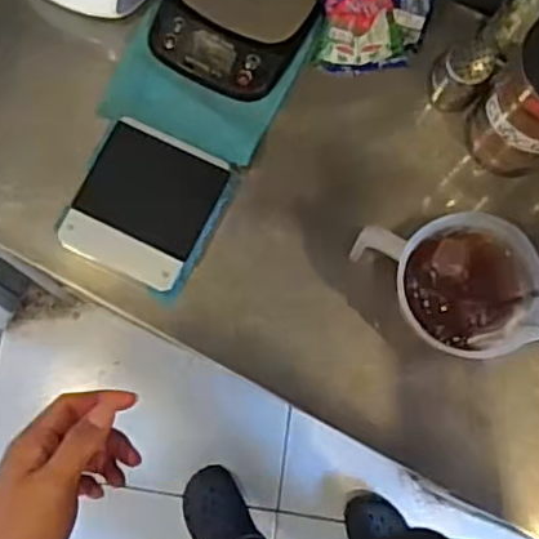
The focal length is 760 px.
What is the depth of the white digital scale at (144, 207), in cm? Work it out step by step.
Opposite edges: (178, 141), (115, 272)
True span ≈ 14.5 cm
Span in pixels = √((178 - 115)² + (272 - 141)²) = 145 px
Distance = focal length · true span / span in pixels = 760 · 14.5 / 145 = 76.0 cm
